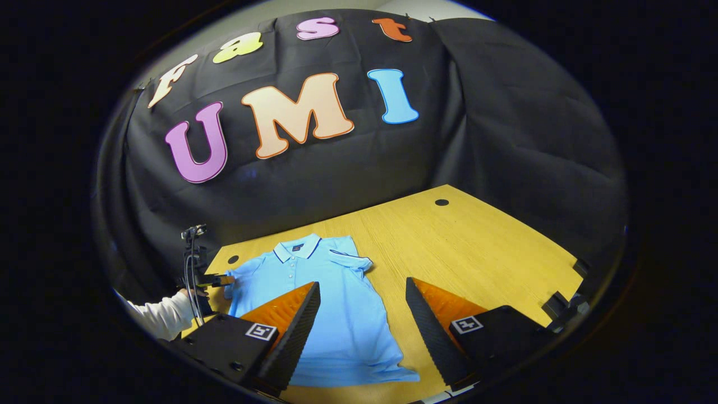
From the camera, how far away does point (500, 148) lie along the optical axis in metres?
0.592

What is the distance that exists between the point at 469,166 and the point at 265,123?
0.957 m

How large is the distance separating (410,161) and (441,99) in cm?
41.5

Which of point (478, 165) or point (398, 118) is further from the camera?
point (478, 165)

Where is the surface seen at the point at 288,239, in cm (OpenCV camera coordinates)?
(-26.3, 14.0, 61.9)

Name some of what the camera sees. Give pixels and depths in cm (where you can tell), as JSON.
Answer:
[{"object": "white sleeve", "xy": [162, 315]}, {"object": "shirt", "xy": [336, 314], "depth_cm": 28.2}]

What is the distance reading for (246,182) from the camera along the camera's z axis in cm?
54.6

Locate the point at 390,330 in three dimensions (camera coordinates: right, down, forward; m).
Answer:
(0.052, 0.241, 0.235)

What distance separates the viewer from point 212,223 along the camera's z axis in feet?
1.811

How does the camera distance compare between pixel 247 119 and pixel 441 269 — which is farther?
pixel 247 119

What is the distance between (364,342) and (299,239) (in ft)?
1.515

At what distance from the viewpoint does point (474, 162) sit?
78.1 centimetres

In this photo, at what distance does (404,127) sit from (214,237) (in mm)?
964

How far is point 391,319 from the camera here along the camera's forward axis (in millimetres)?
259

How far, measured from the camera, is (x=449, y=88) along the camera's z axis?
0.627 m

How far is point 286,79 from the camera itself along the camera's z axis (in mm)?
457

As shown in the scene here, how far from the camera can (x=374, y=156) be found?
663mm

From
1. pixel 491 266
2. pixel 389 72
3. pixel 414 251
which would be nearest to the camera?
pixel 491 266
